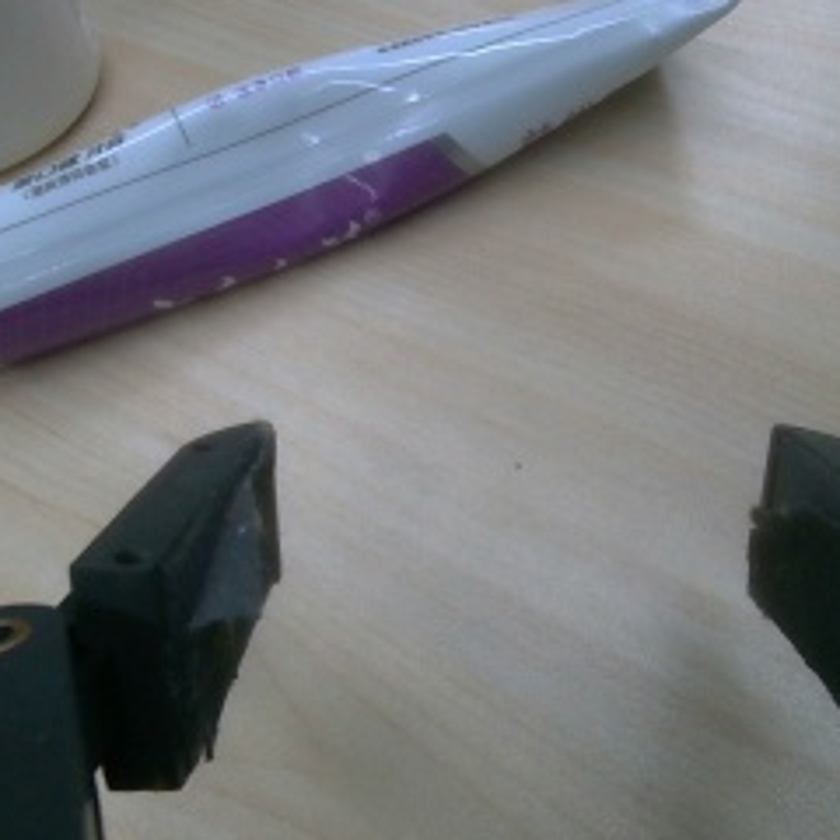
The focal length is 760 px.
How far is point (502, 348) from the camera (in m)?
0.15
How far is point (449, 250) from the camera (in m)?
0.17
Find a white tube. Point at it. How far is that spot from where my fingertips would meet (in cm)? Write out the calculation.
Where the fingertips would meet: at (506, 478), depth ≈ 11.2 cm
White tube: at (253, 176), depth ≈ 15.1 cm
Forward = object depth − fingertip depth = 15.1 − 11.2 = 3.9 cm
Right of the fingertips ≈ -4.7 cm
Down from the fingertips ≈ -5.7 cm
Distance = √(forward² + right² + down²) = √(3.9² + (-4.7)² + (-5.7)²) = 8.4 cm
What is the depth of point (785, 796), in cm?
11.0
